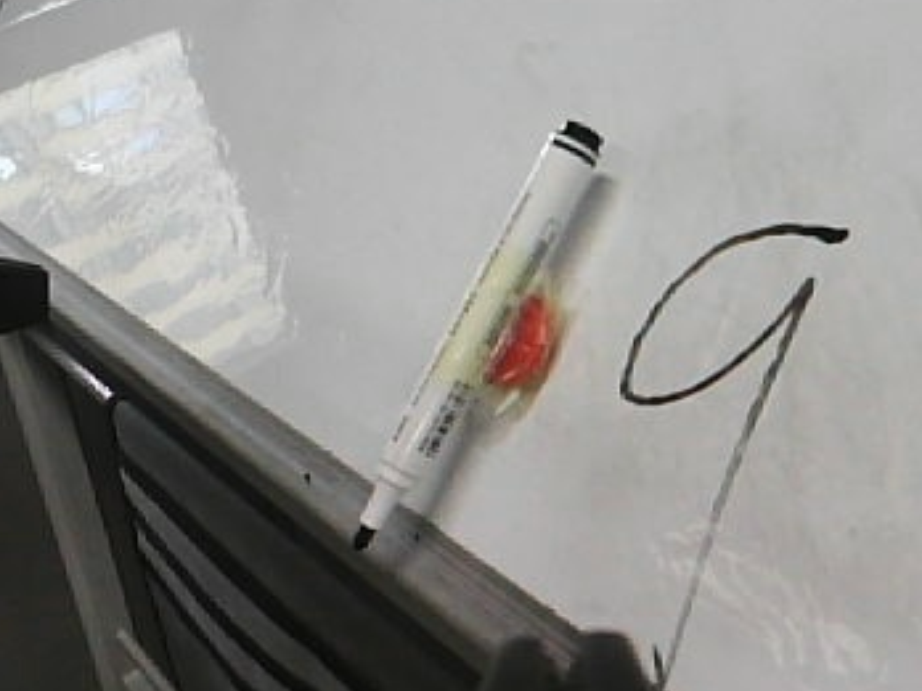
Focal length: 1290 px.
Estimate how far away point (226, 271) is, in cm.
53.1
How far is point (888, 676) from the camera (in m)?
0.278
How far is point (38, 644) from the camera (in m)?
1.237
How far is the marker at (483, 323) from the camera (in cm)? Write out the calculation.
True size ≈ 13.1 cm
Opposite edges: (381, 525), (585, 126)
Size in the image = √((585 − 381)² + (525 − 126)²) = 448 px
Distance = focal length × true size / size in the image = 1290 × 13.1 / 448 = 37.7 cm
